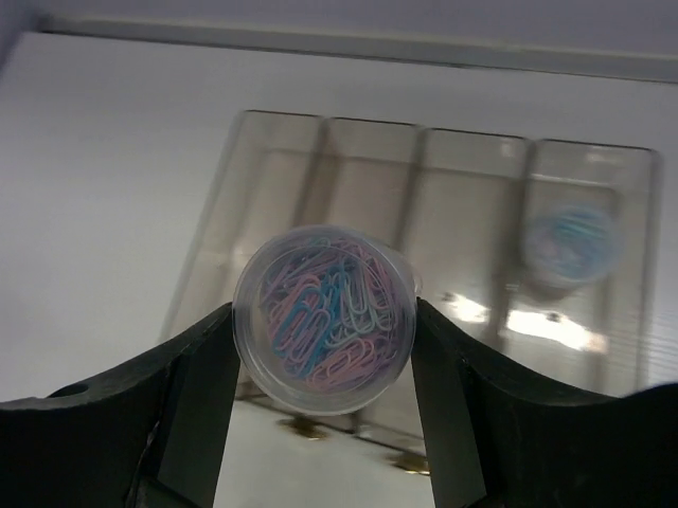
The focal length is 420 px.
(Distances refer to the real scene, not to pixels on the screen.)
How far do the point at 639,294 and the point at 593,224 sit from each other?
0.199 feet

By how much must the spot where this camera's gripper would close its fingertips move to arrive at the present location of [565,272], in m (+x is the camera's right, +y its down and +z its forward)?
(0.160, -0.009, 0.138)

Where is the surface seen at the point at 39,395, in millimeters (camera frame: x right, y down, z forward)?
(-289, 133, 397)

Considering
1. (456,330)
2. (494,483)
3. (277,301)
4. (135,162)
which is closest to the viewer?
(494,483)

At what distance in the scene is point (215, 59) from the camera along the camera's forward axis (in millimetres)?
476

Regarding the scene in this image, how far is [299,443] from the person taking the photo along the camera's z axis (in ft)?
1.08

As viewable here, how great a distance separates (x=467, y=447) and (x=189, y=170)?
1.373ft

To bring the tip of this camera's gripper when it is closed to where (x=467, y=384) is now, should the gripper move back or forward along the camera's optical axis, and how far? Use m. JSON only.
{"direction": "back", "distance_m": 0.067}

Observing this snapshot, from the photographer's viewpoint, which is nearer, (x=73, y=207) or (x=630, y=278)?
(x=630, y=278)

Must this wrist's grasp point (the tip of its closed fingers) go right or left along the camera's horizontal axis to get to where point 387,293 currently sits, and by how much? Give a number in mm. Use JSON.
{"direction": "right", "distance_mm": 22}

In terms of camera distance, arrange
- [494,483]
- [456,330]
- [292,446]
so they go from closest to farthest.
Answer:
[494,483]
[456,330]
[292,446]

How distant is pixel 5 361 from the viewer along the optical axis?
0.42 meters

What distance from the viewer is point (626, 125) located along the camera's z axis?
34.3cm

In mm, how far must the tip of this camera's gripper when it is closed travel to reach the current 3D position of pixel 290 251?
25

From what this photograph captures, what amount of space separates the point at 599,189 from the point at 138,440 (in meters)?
0.36

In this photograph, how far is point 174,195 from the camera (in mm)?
431

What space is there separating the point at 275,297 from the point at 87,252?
1.236 feet

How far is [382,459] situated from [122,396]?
28.1 centimetres

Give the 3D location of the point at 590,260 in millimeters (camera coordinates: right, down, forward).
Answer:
(168, 3, 280)

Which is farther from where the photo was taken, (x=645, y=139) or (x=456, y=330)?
(x=645, y=139)

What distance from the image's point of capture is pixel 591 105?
35.7 centimetres

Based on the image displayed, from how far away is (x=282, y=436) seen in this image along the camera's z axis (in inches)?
13.11

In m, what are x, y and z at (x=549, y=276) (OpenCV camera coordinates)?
(0.150, 0.014, 0.300)

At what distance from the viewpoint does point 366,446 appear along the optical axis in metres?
0.32

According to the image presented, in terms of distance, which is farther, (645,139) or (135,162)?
(135,162)

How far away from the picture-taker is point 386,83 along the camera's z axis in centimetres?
41.2

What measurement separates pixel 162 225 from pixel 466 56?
1.149 feet
